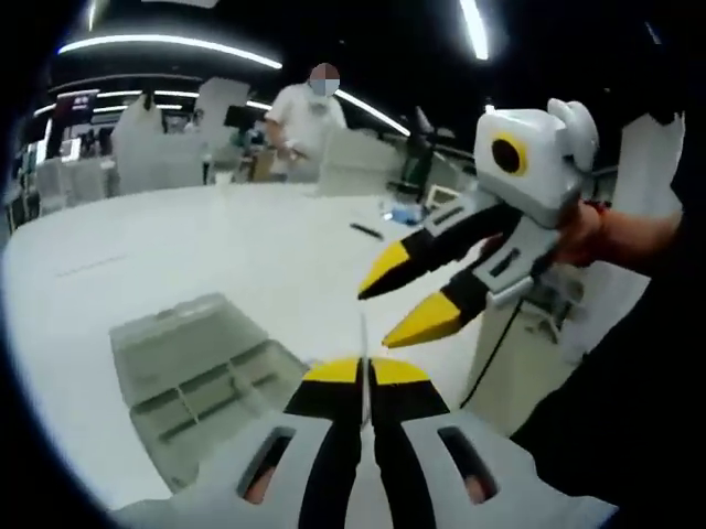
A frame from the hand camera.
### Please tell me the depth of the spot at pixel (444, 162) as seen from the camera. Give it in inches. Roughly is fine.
180 in

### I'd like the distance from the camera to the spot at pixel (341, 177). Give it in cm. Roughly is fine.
119 cm

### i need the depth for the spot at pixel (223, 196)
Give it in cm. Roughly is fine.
78 cm

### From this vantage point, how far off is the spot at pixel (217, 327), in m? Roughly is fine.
0.22 m

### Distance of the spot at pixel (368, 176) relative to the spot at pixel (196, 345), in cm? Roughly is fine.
138 cm

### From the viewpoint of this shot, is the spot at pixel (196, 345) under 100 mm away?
No

